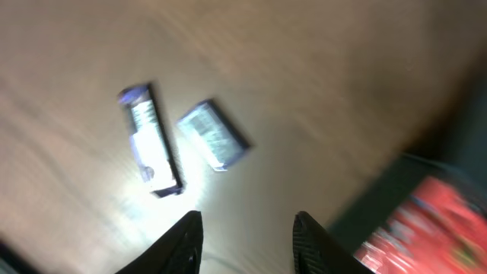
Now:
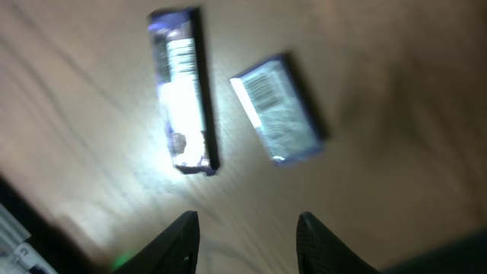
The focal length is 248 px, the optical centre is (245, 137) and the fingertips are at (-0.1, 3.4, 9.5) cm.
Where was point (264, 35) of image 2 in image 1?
[195, 90]
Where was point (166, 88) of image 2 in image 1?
[135, 136]
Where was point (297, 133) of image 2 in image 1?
[228, 146]
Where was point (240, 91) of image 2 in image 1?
[184, 127]
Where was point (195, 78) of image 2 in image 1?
[156, 125]
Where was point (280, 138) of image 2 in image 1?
[218, 152]
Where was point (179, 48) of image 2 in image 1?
[143, 108]
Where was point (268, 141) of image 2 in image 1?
[210, 156]
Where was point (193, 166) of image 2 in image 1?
[165, 188]
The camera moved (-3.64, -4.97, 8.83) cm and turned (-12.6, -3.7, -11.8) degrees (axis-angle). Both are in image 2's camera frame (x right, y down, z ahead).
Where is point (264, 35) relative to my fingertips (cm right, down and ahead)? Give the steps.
Same point in image 1: (195, 90)
Lens distortion: small
Corrected for the turn = (195, 90) rotated by (12.6, 3.7, 11.8) degrees = (226, 23)
Parallax in x = 226 - 264 = -38 px
Pixels from centre = 226 - 245 = -19 px
Depth = (focal length · move right - pixels from centre · move ahead) / parallax = (248 · (-3.64) - (-19) · 8.83) / (-38) = (-902.72 - (-167.77)) / (-38) = -734.95 / (-38) = 19.3 cm
Right of the camera = (x - centre x) · depth / focal length = (264 - 245) · 19.3 / 248 = 1.5 cm
Down from the camera = (y - centre y) · depth / focal length = (35 - 137) · 19.3 / 248 = -7.9 cm
From the fingertips = (right, down, depth) - fingertips = (1.5, -7.9, 19.3) - (-0.1, 3.4, 9.5) = (1.6, -11.3, 9.8) cm
Between the fingers? no
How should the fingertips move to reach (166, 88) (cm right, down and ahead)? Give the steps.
Same point in image 1: (135, 136)
Lens distortion: small
Corrected for the turn = (135, 136) rotated by (12.6, 3.7, 11.8) degrees = (158, 60)
Parallax in y = 60 - 88 = -28 px
Pixels from centre = 60 - 137 = -77 px
Depth = (focal length · move down - pixels from centre · move ahead) / parallax = (248 · (-4.97) - (-77) · 8.83) / (-28) = (-1232.56 - (-679.91)) / (-28) = -552.65 / (-28) = 19.7 cm
Right of the camera = (x - centre x) · depth / focal length = (166 - 245) · 19.7 / 248 = -6.3 cm
Down from the camera = (y - centre y) · depth / focal length = (88 - 137) · 19.7 / 248 = -3.9 cm
From the fingertips = (right, down, depth) - fingertips = (-6.3, -3.9, 19.7) - (-0.1, 3.4, 9.5) = (-6.2, -7.3, 10.2) cm
Between the fingers? no
